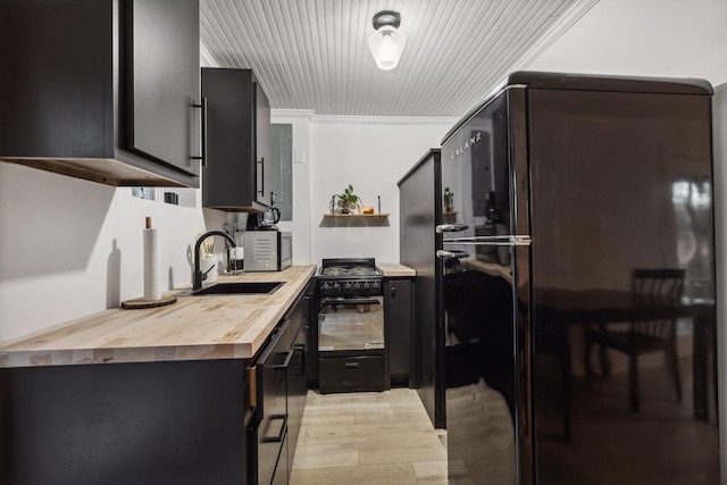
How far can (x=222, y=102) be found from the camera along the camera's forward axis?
6.89 ft

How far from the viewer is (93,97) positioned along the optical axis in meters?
0.83

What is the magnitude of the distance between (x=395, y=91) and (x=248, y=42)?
129cm

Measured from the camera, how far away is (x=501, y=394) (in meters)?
1.18

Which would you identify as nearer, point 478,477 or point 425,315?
point 478,477

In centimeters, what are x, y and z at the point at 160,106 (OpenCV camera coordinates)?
(-62, -41, 106)

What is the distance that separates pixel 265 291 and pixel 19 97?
1.29 metres

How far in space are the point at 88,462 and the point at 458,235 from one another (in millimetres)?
1392

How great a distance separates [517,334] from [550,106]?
0.71m

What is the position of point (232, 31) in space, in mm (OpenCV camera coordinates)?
(-799, -1287, 2129)

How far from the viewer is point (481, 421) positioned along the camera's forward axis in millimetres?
1324

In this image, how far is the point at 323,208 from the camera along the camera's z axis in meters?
3.67

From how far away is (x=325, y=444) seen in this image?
83.0 inches

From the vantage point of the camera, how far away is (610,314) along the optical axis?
3.62 feet

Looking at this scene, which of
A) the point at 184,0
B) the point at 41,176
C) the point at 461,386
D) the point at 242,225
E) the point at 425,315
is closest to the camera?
the point at 41,176

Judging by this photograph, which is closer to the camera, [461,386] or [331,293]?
[461,386]

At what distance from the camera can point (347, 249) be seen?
12.0 feet

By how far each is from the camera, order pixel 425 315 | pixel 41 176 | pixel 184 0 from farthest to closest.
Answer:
pixel 425 315, pixel 184 0, pixel 41 176

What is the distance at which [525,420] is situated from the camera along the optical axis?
3.56 feet

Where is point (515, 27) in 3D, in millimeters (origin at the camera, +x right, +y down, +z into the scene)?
(921, -1303, 2121)

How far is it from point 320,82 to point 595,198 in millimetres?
2347

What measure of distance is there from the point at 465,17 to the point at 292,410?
231 cm

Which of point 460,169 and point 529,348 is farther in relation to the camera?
point 460,169
